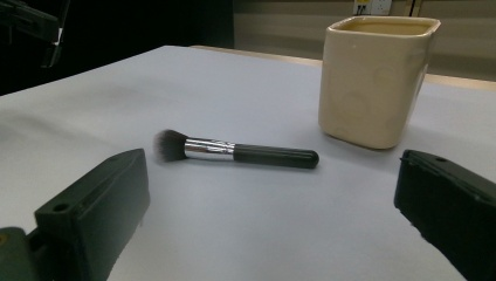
### What's the cream cup located at x=373, y=80's width?
0.083 meters

### the depth at the cream cup located at x=373, y=80?
It's about 0.212 meters away.

### How long is the cream cup located at x=373, y=80 physically?
Approximately 0.131 meters.

### Looking at this photo, what's the depth of the makeup brush located at x=234, y=151?
0.244 meters or so.

### Q: distance between the makeup brush located at x=234, y=151 and the cream cup located at x=373, y=80?
About 0.137 meters apart.

